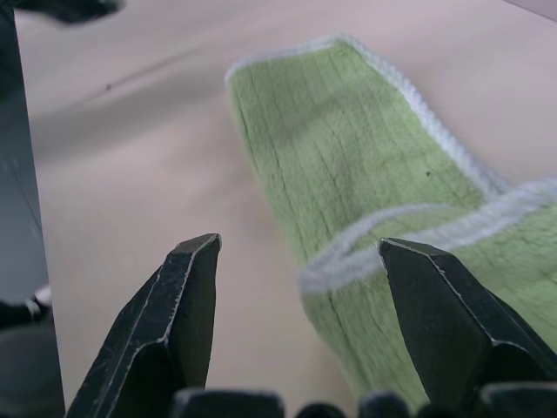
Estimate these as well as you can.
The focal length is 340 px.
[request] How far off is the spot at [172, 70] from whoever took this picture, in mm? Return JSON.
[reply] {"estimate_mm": 325}
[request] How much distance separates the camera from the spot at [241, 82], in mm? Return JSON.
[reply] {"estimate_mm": 274}
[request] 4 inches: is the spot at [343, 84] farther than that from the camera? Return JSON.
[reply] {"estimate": true}
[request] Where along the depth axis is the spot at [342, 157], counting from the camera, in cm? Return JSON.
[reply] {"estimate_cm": 21.6}
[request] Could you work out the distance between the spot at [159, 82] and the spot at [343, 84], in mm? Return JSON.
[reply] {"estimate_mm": 172}
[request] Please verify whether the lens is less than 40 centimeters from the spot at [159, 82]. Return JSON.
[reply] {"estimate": true}
